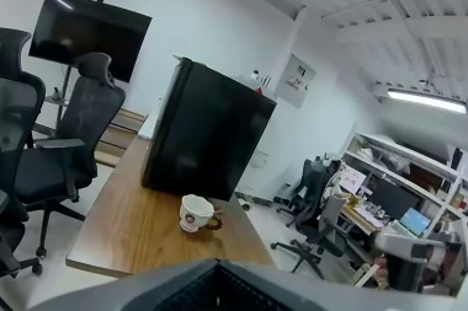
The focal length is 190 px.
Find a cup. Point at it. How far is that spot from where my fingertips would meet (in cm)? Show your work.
Where the fingertips would meet: pixel (223, 256), depth ~ 11.0 cm
Cup: pixel (190, 223), depth ~ 54.1 cm
Forward = object depth - fingertip depth = 54.1 - 11.0 = 43.1 cm
Right of the fingertips ~ -6.9 cm
Down from the fingertips ~ 10.3 cm
Distance = sqrt(forward**2 + right**2 + down**2) = sqrt(43.1**2 + (-6.9)**2 + 10.3**2) = 44.8 cm
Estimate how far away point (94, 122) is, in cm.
99.6
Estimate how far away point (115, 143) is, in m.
2.125
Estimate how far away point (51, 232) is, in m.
0.985
